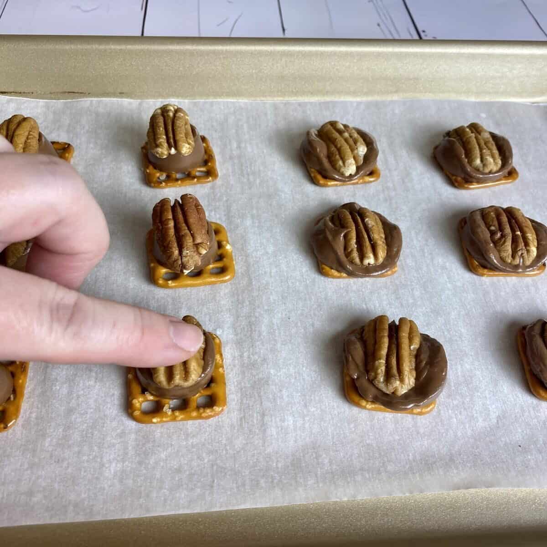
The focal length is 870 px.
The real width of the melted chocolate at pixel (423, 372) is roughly 31 mm.
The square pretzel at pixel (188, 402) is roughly 27 mm across.
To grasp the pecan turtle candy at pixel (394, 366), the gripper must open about 32 mm.
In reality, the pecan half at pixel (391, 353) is 16 mm wide.
